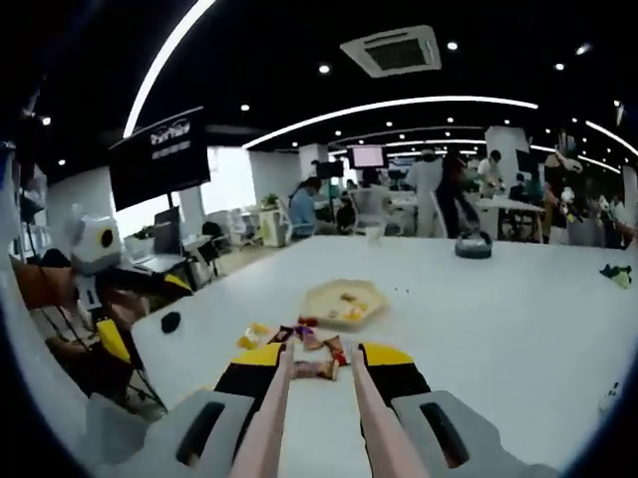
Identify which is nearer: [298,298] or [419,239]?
[298,298]

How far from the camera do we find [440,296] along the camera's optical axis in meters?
0.52

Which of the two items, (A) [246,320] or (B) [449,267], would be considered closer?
(A) [246,320]

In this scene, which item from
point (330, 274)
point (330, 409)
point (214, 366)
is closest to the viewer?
point (330, 409)

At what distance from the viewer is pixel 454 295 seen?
1.704 feet

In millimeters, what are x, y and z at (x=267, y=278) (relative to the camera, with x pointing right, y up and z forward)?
(-177, -105, 661)

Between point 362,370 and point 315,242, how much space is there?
0.92 metres

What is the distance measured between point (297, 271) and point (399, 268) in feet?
1.17

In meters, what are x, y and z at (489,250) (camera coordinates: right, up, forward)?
(0.748, -0.020, 0.726)

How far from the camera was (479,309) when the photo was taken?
438 mm

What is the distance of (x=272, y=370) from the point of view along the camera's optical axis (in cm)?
7.6

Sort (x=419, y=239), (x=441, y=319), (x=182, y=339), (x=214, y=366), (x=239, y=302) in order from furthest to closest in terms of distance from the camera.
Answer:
(x=419, y=239) > (x=239, y=302) > (x=441, y=319) > (x=182, y=339) > (x=214, y=366)

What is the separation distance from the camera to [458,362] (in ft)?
0.98

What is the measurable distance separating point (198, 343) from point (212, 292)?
223 millimetres

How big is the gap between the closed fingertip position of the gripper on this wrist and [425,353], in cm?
32.6

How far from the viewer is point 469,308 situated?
1.483ft

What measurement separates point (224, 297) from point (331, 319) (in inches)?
12.50

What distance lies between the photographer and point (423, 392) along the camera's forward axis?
2.18 inches

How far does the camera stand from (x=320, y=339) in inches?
15.90

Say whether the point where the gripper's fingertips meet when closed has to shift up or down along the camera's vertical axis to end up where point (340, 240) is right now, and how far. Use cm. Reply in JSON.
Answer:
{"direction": "up", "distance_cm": 8.2}

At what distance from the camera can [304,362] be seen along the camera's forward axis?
1.116ft

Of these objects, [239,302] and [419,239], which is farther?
[419,239]

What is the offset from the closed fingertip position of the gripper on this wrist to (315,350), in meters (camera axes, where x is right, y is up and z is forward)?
(-0.025, -0.146, 0.245)

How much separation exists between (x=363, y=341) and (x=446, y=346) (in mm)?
180

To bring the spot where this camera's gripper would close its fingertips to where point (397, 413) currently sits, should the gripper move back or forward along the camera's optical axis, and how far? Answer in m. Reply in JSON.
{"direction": "back", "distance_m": 0.080}

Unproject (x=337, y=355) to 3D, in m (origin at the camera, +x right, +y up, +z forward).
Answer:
(0.028, -0.203, 0.356)

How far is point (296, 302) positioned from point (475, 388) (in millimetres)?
462
